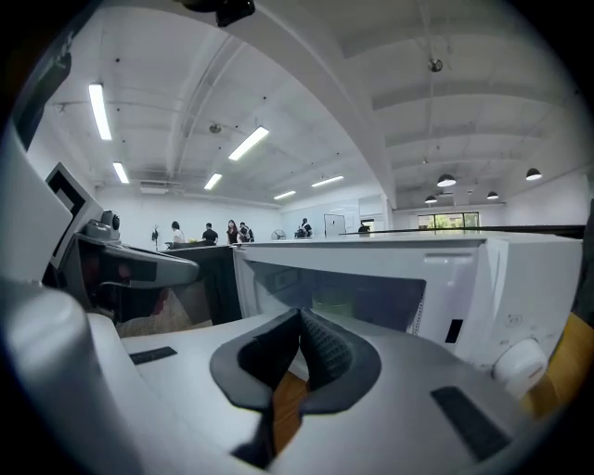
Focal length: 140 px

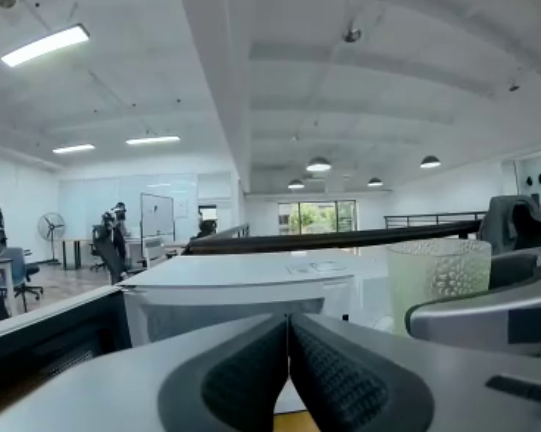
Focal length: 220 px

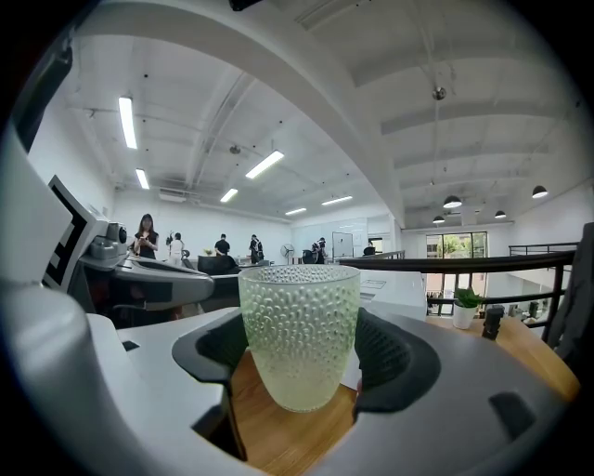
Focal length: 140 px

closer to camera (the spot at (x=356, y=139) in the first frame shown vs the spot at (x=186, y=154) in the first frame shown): spot at (x=356, y=139) in the first frame shown
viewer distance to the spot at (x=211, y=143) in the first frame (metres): 3.29
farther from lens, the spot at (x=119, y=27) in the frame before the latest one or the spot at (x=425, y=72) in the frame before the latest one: spot at (x=425, y=72) in the frame before the latest one
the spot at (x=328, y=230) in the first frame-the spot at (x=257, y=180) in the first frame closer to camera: spot at (x=328, y=230) in the first frame
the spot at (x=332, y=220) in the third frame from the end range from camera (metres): 5.74
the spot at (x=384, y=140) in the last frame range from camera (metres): 3.00
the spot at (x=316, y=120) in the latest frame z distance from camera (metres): 1.04
